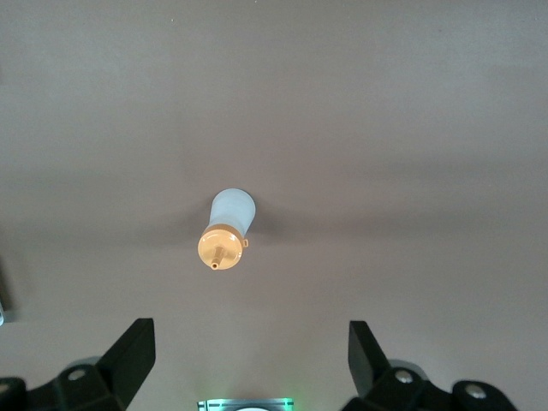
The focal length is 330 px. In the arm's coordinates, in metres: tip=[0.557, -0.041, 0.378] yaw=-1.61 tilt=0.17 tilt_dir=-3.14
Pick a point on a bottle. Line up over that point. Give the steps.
Bottle: at (226, 230)
Going straight down, the gripper lands at: (264, 176)
Gap right in the picture ≈ -0.044 m
Gap up in the picture ≈ -0.034 m
Picture right, in the arm's axes = (cos(yaw), sin(yaw)) = (cos(-1.61), sin(-1.61)) = (-0.039, -0.999)
Picture up, in the arm's axes = (-sin(yaw), cos(yaw)) = (0.999, -0.039)
Move = gap right · picture right + gap up · picture up = -0.044 · (-0.039, -0.999) + (-0.034) · (0.999, -0.039) = (-0.032, 0.045) m
New position = tip + move = (0.557, -0.041) + (-0.032, 0.045) = (0.525, 0.004) m
Distance to move = √((-0.032)² + 0.045²) = 0.055 m
Lined up before the move (within 0.02 m)? 0.055 ≥ 0.02, so no
